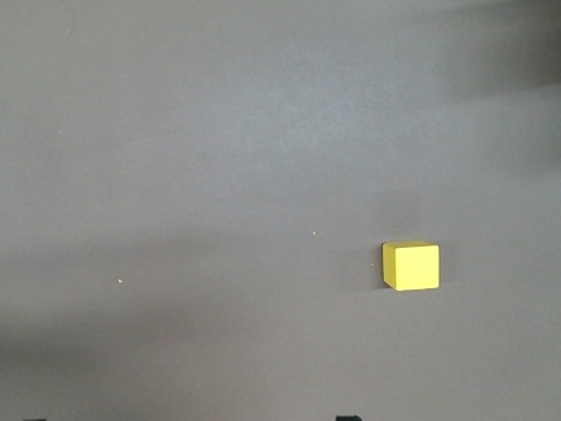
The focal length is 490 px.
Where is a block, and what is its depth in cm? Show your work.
Pixel: (411, 266)
Edge pixels: (382, 266), (440, 266)
Apparent size = 440 - 382 = 58 px
Real size ~ 6.5 cm
Distance = focal length * real size / apparent size = 490 * 6.5 / 58 = 54.9 cm
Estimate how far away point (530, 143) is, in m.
0.577
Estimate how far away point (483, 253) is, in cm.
59.8
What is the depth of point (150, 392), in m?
0.632
